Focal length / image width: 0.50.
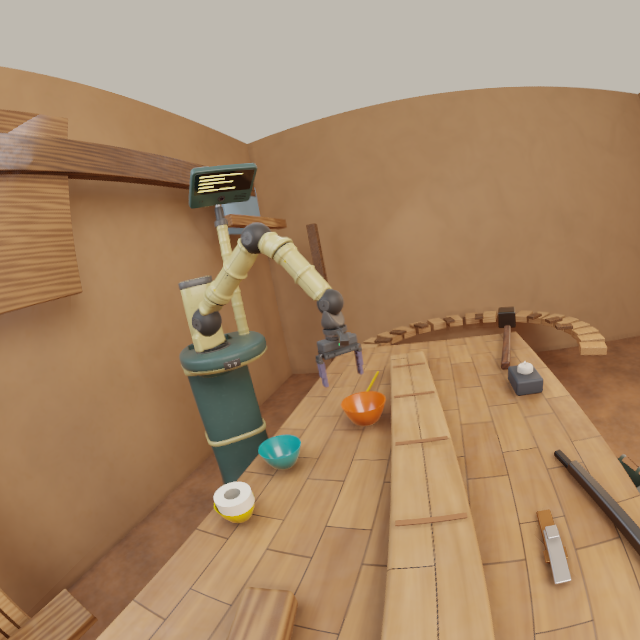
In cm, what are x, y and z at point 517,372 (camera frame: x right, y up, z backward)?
(61.3, -16.3, -84.5)

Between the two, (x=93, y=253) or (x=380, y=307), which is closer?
(x=93, y=253)

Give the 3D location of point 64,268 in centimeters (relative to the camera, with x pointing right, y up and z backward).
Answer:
(-111.7, 22.5, -106.0)

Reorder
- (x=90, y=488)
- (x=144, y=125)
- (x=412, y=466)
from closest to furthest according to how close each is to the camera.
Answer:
(x=412, y=466), (x=90, y=488), (x=144, y=125)

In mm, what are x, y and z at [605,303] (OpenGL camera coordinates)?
(3041, 176, -2410)

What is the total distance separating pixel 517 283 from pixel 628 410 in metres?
1.67

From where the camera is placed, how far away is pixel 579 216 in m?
2.33

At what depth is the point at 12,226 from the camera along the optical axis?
802 mm

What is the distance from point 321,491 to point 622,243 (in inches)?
147.49

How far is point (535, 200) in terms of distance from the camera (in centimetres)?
246.2

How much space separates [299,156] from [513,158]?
7.319ft

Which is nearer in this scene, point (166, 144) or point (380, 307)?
point (166, 144)

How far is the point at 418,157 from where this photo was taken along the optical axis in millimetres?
2740

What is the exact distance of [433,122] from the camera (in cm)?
259.1

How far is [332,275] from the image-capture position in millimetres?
3320

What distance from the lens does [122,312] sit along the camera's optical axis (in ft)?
5.46

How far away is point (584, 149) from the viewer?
2.11 meters

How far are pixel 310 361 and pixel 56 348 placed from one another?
2.75 metres

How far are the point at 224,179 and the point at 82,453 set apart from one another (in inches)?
60.60

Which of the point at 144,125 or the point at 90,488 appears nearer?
the point at 90,488

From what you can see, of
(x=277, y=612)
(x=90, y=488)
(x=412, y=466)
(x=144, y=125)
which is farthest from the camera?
(x=144, y=125)

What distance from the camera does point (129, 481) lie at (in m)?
1.49

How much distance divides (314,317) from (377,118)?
2.26 m
